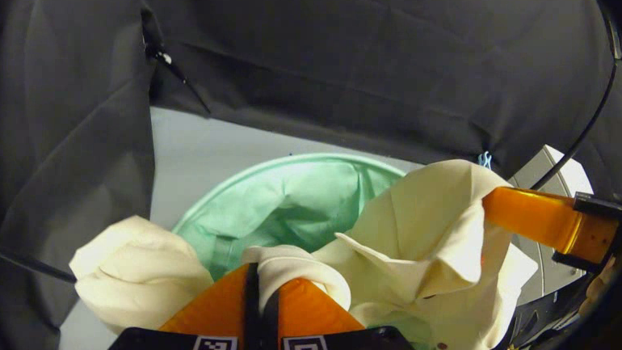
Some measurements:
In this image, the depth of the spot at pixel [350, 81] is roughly 0.81 metres.
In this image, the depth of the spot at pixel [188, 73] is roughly 0.74 metres.
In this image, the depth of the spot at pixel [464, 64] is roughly 0.72 metres.
